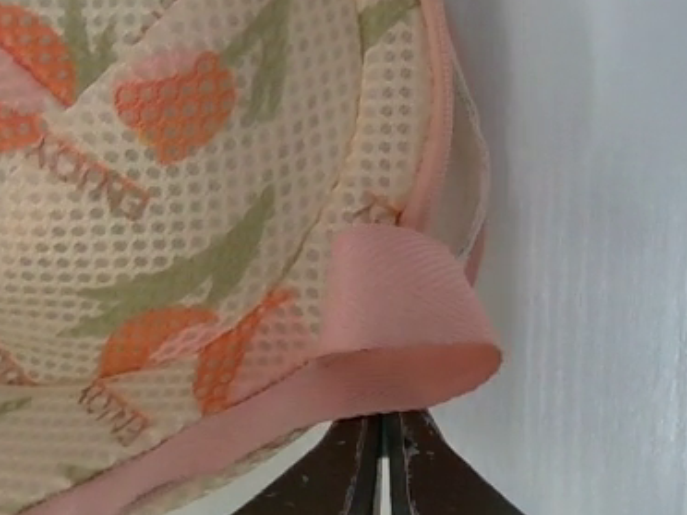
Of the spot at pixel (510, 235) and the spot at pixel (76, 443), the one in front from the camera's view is the spot at pixel (76, 443).
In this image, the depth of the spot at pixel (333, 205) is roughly 0.14 m.
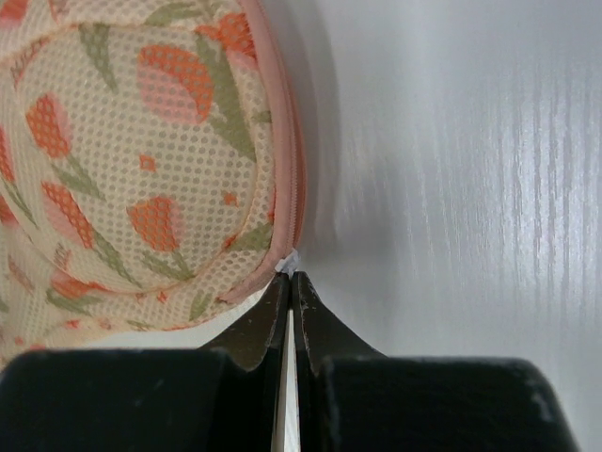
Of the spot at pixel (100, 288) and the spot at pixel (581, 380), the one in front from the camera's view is the spot at pixel (581, 380).
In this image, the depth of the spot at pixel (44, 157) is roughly 0.13 m.
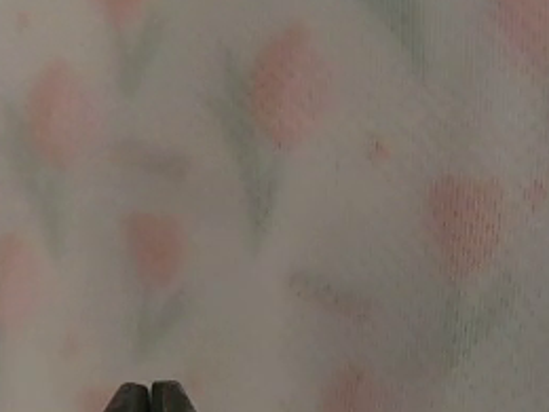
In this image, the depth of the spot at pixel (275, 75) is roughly 0.20 m.
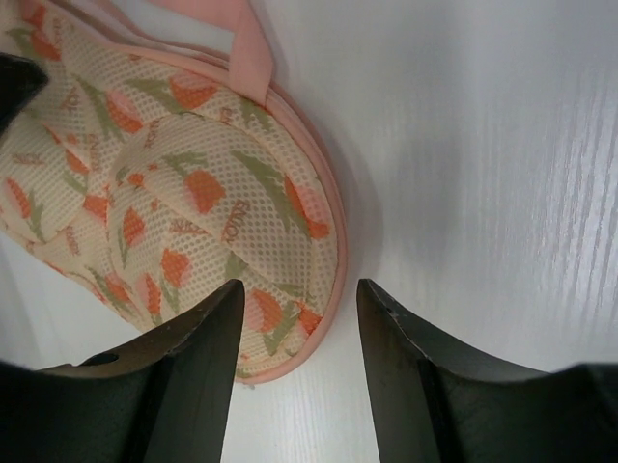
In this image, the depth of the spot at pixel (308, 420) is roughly 0.24 m.
